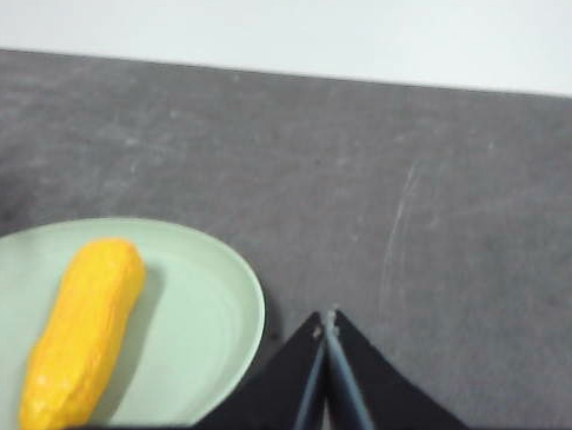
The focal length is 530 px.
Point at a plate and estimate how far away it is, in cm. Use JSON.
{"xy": [218, 331], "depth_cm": 31.1}
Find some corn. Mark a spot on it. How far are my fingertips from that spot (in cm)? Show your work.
Where the fingertips would meet: pixel (326, 324), depth ≈ 13.4 cm
Corn: pixel (84, 336), depth ≈ 25.8 cm
Ahead = object depth - fingertip depth = 25.8 - 13.4 = 12.4 cm
Right of the fingertips ≈ -11.7 cm
Down from the fingertips ≈ 2.9 cm
Total distance = √(ahead² + right² + down²) = √(12.4² + (-11.7)² + 2.9²) = 17.3 cm
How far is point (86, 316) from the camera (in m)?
0.27
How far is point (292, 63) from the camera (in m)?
0.76
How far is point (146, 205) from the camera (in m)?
0.43
